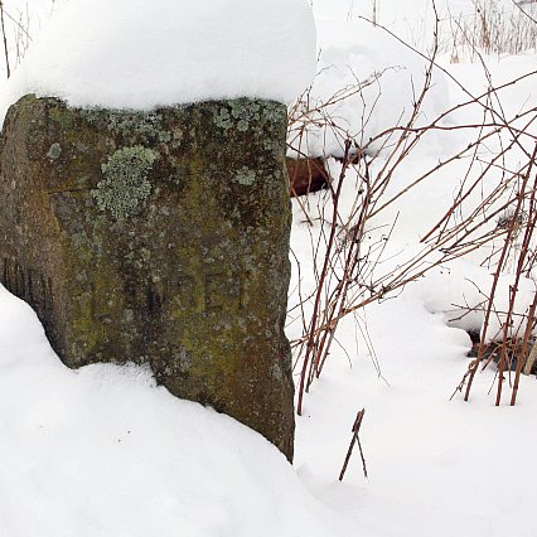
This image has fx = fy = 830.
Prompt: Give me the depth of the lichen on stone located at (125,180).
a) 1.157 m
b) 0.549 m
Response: a) 1.157 m

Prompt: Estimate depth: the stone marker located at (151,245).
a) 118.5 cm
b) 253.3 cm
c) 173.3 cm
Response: a) 118.5 cm

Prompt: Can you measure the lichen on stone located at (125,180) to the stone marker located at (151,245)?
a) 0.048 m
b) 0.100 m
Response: b) 0.100 m

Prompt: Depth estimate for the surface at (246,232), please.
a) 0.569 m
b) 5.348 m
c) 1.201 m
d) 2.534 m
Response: c) 1.201 m

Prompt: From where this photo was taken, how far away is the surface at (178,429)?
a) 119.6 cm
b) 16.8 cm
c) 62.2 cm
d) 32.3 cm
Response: a) 119.6 cm

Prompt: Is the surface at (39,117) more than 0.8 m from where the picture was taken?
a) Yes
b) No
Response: a) Yes

